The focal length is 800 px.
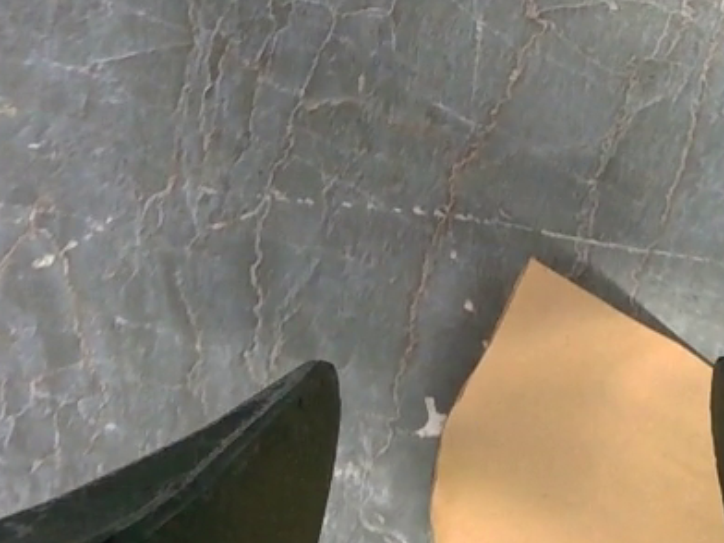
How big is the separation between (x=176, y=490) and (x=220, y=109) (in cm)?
9.9

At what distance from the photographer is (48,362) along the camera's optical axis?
198 mm

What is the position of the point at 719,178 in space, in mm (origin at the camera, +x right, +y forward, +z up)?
(77, 162, 20)

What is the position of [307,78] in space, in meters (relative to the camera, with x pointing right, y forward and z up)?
(-0.010, 0.168, 0.039)

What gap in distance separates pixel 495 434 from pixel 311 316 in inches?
2.05

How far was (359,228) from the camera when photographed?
177 millimetres

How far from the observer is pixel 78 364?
19.7 centimetres

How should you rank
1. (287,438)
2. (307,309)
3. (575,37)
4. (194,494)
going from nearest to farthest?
(194,494) < (287,438) < (575,37) < (307,309)

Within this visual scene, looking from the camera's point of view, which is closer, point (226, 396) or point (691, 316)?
point (691, 316)

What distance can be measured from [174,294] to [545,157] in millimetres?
87

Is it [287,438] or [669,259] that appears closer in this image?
[287,438]

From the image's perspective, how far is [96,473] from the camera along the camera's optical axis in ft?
0.680

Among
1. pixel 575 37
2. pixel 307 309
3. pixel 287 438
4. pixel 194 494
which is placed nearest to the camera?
pixel 194 494

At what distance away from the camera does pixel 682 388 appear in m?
0.181

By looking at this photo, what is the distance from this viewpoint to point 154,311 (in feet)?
0.624

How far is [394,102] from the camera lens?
167 mm

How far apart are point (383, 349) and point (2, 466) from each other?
0.313 feet

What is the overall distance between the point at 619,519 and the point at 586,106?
10.5 cm

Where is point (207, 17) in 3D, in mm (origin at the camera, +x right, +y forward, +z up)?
(-29, 166, 50)

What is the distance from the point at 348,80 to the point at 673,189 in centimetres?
7.2

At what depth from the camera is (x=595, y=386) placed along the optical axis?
0.183 meters

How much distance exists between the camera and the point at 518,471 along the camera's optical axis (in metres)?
0.193

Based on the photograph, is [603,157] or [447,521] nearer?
[603,157]
